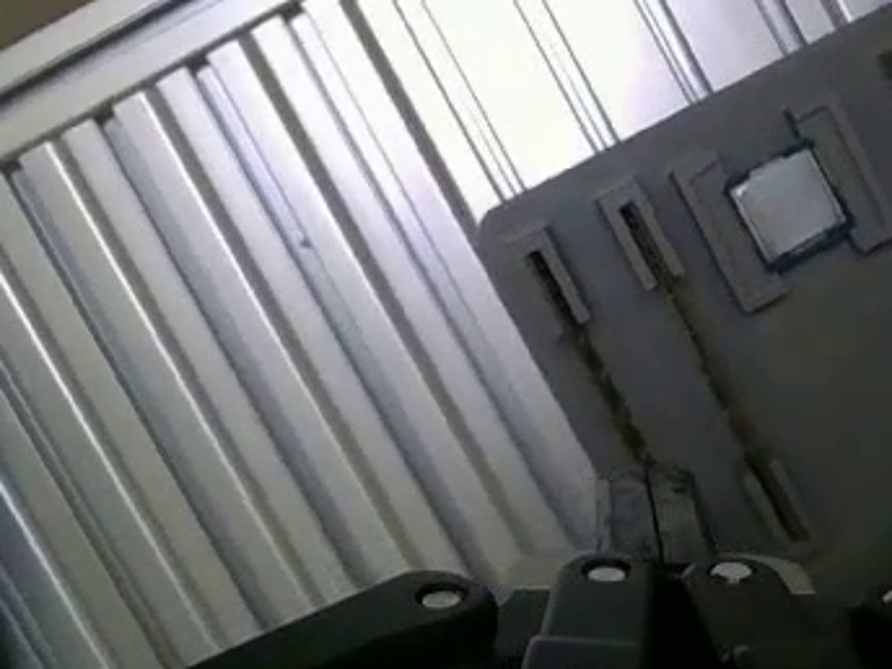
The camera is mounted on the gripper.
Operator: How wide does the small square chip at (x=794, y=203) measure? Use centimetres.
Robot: 3.3 cm
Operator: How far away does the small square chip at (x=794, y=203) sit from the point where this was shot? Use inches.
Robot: 14.3 in
